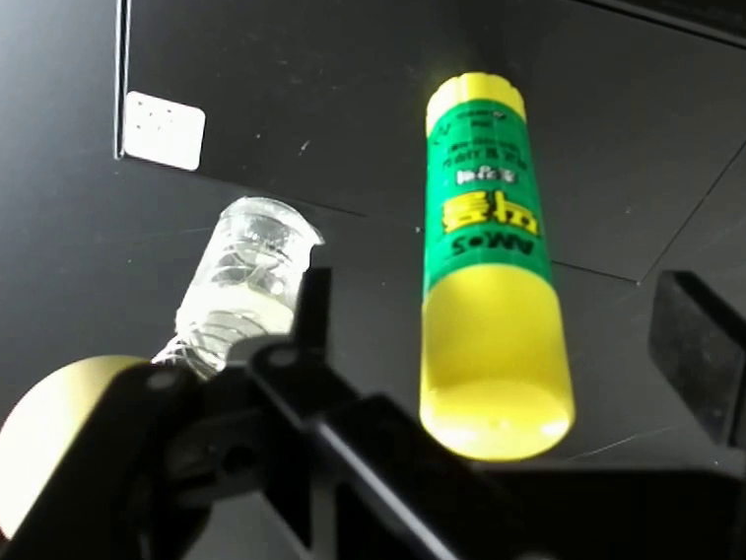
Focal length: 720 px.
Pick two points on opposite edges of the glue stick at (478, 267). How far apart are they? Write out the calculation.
Real size: about 2.8 cm
Edge pixels: (425, 267), (550, 267)
Size in the image = 550 - 425 = 125 px
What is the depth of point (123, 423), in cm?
10.2
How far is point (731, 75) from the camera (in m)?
0.214
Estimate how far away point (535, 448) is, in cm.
14.6
